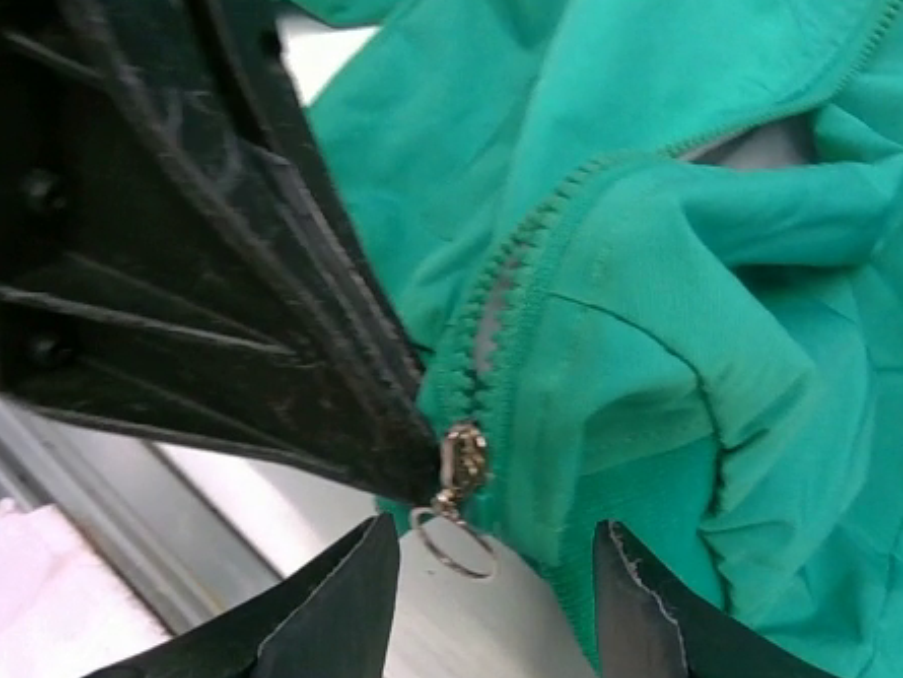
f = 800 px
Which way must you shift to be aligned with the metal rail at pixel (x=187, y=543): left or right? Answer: I'm going with left.
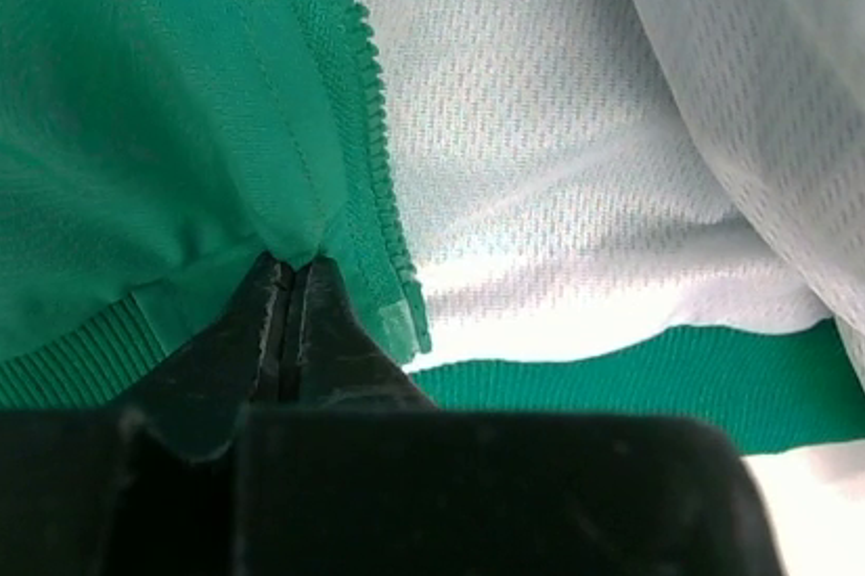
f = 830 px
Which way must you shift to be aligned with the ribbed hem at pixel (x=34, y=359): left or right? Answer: I'm going with left.
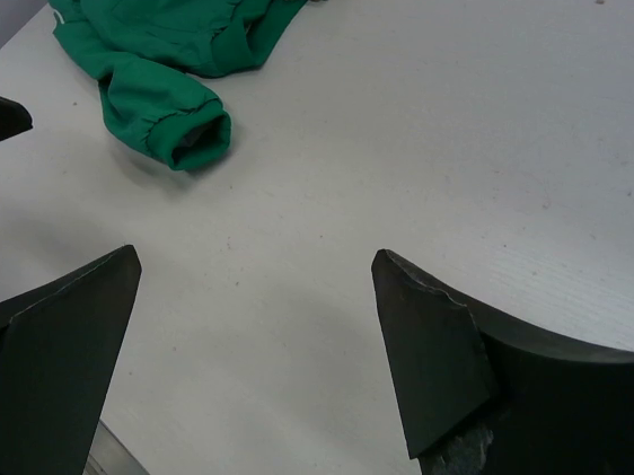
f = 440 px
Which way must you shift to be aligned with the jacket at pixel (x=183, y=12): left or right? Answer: I'm going with left.
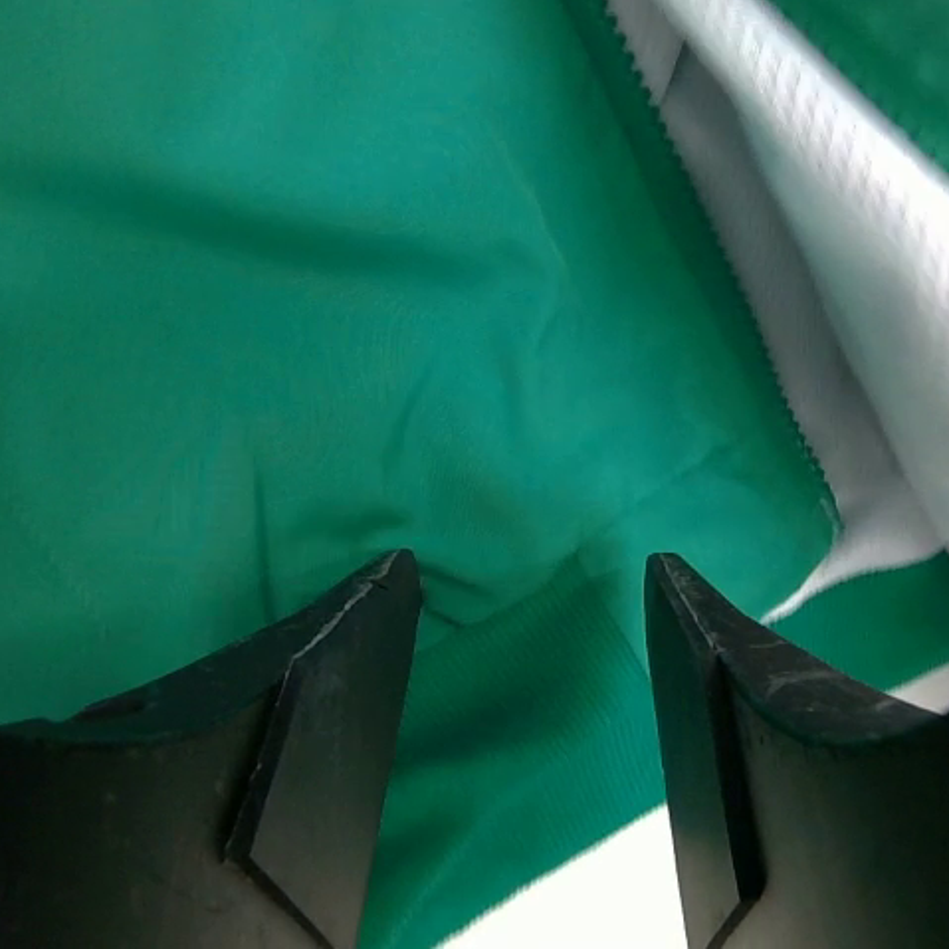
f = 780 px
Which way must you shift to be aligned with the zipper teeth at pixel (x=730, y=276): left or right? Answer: I'm going with right.
